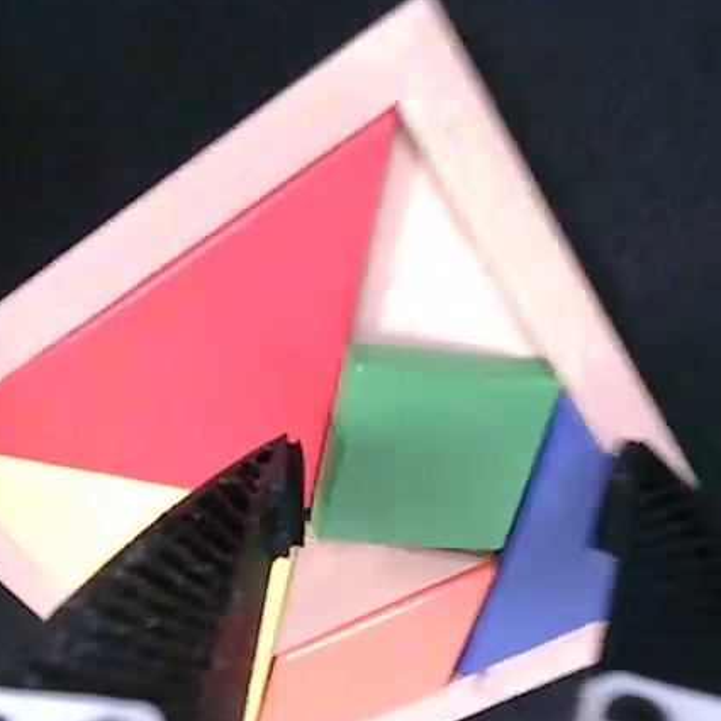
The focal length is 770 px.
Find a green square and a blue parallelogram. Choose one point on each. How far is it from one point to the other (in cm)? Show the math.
Green square: pixel (430, 448), depth ≈ 13.7 cm
Blue parallelogram: pixel (545, 550), depth ≈ 15.1 cm
Gap in the image plane ≈ 3.2 cm
Depth gap = 15.1 − 13.7 = 1.4 cm
Total distance = √(gap in the image plane² + depth gap²) = √(3.2² + 1.4²) = 3.5 cm
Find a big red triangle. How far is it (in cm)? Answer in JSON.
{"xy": [201, 345], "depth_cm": 13.3}
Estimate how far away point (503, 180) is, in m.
0.12
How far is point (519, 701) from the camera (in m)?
0.18
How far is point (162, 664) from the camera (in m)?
0.08
